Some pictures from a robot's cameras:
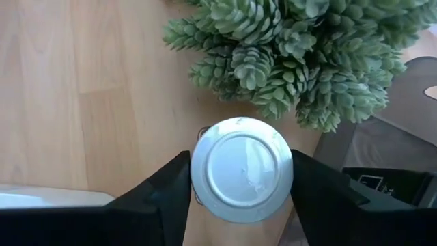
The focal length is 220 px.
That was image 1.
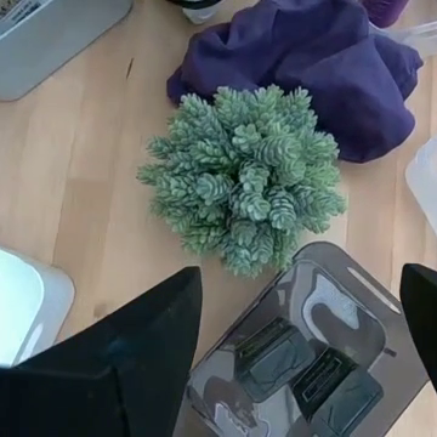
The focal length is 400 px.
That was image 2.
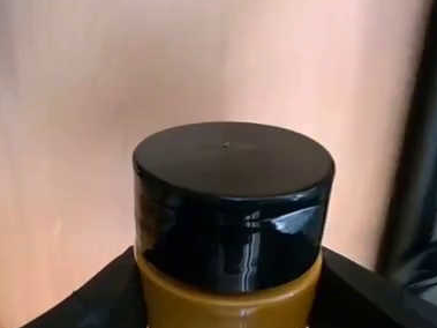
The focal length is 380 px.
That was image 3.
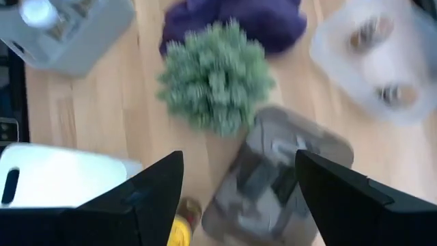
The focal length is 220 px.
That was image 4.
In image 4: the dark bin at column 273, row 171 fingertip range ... 0.198 metres
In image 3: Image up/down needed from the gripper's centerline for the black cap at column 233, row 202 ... up
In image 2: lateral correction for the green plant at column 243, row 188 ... left by 0.023 metres
